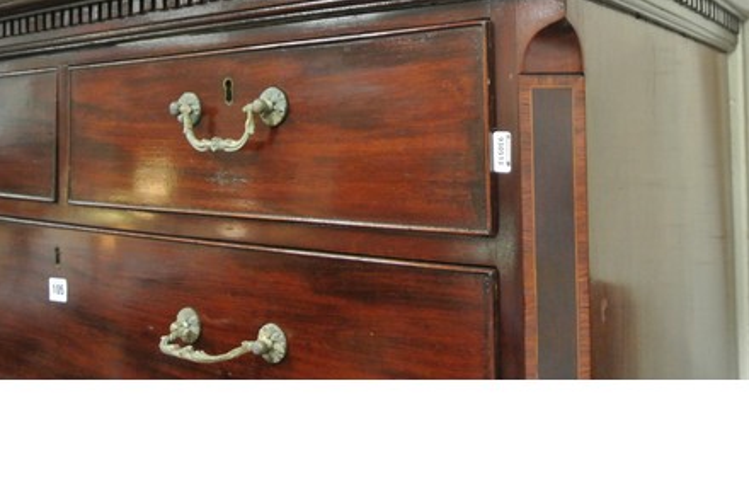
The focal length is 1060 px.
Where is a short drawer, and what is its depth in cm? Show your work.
Location: (322, 145)
Edges: (70, 138), (485, 128)
Apparent span = sqrt((485 - 70)**2 + (138 - 128)**2) = 415 px
Real span ~ 39.4 cm
Distance = focal length * real span / apparent span = 1060 * 39.4 / 415 = 100.6 cm
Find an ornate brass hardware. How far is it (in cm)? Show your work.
Location: (194, 327)
Edges: (160, 338), (286, 346)
Apparent span = sqrt((286 - 160)**2 + (346 - 338)**2) = 126 px
Real span ~ 12.2 cm
Distance = focal length * real span / apparent span = 1060 * 12.2 / 126 = 102.6 cm
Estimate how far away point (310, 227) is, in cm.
101.8
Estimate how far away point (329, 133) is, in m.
1.00
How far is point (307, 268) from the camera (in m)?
1.02
